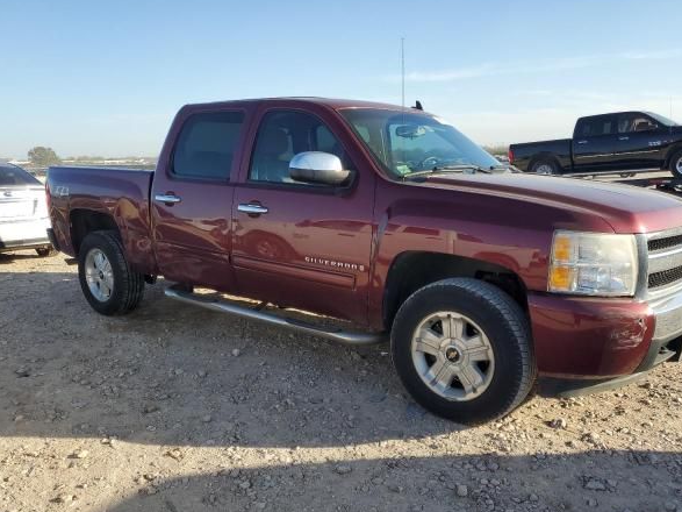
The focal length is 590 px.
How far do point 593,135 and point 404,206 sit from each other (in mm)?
12041

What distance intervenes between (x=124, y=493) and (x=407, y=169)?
7.97ft

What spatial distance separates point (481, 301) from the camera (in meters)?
3.15

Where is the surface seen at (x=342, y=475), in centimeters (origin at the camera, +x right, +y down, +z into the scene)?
(1, 108, 292)

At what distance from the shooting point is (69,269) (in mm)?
7912

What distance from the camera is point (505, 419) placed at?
3.42 m

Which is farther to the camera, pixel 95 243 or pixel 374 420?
pixel 95 243

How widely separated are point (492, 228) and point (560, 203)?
0.38 meters

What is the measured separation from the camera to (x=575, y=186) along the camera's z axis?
3.50 meters

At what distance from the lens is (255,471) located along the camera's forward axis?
295cm

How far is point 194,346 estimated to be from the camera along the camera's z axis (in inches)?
187

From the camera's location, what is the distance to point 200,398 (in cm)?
380

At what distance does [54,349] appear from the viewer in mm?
4722

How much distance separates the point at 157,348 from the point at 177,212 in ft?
3.56

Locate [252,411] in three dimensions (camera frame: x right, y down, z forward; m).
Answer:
(-0.54, 0.95, 3.61)

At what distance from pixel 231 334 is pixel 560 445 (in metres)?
2.80

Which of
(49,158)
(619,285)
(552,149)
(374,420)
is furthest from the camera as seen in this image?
(49,158)

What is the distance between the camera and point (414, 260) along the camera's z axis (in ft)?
11.7

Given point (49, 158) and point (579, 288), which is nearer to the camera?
point (579, 288)

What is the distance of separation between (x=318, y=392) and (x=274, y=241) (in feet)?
3.43

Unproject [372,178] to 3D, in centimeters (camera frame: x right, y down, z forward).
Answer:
(19, -47, 360)

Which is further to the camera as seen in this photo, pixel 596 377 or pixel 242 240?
pixel 242 240

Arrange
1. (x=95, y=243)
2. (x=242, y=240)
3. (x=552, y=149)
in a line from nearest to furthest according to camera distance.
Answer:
(x=242, y=240) < (x=95, y=243) < (x=552, y=149)
